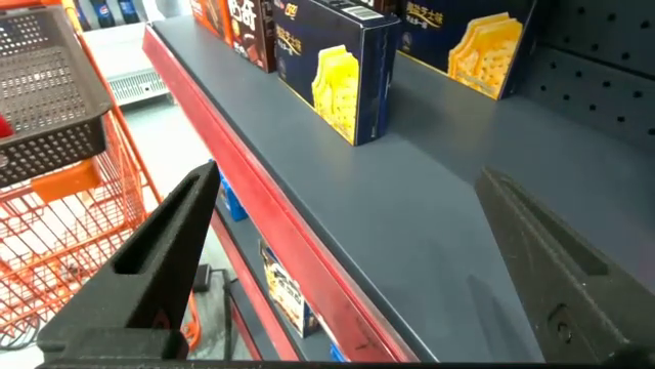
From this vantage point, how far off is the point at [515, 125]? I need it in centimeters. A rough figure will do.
37 cm
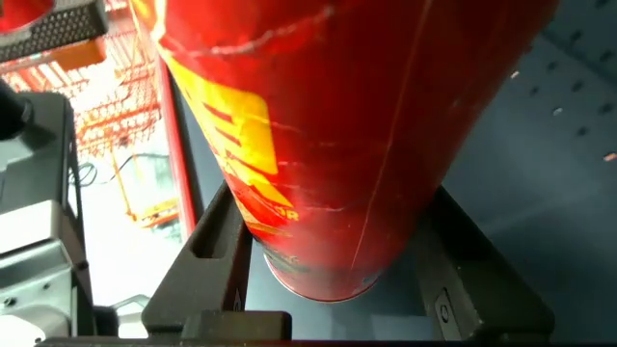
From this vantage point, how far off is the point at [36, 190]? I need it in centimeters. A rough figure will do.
38 cm
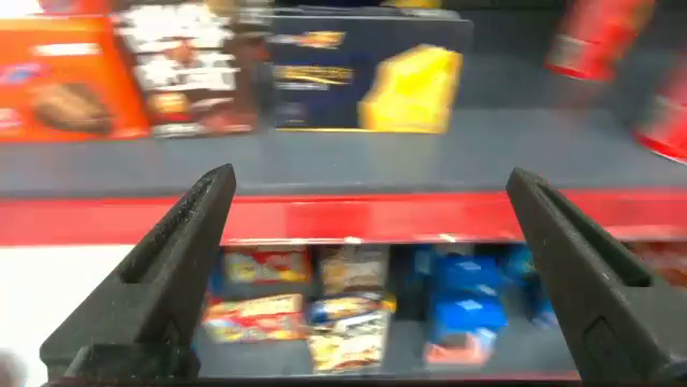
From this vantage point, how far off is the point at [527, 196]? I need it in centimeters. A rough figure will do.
11 cm
